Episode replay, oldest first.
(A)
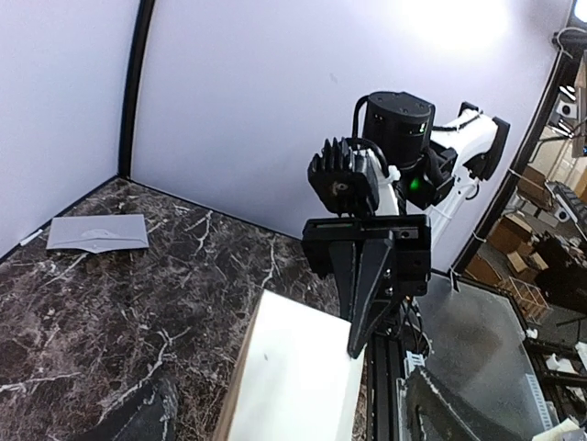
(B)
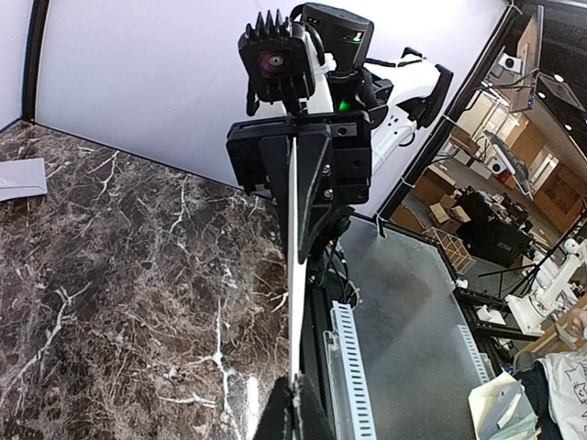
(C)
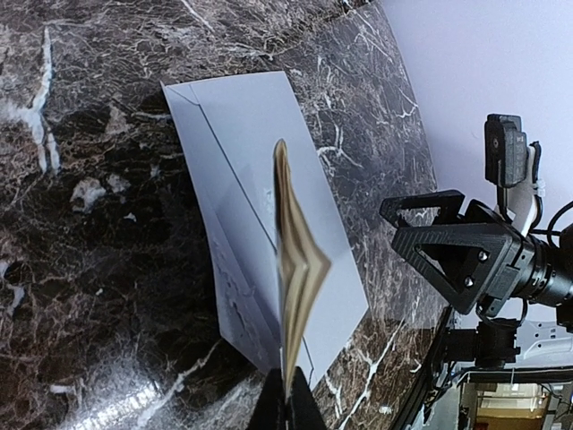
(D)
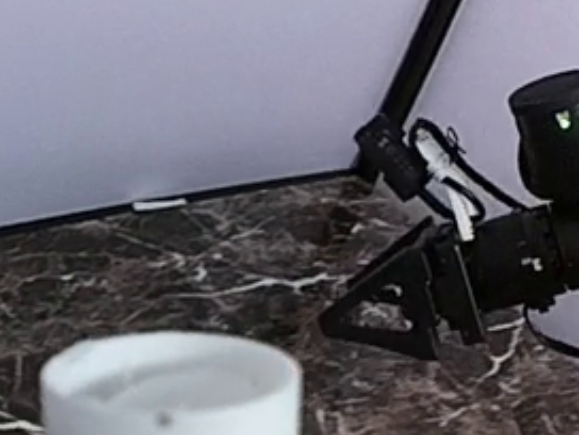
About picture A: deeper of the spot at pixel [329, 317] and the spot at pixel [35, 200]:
The spot at pixel [35, 200].
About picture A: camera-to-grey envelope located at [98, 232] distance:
58.5 cm.
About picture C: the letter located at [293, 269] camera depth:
9.6 cm.
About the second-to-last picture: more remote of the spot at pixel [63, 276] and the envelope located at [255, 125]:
The envelope located at [255, 125].
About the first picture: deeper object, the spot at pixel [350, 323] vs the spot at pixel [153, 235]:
The spot at pixel [153, 235].
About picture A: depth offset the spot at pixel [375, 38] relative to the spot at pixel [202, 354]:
14.7 cm.
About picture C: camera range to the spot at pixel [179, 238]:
14.3 cm.
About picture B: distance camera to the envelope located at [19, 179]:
43.3 cm.
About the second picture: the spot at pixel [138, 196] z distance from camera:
55.4 cm.
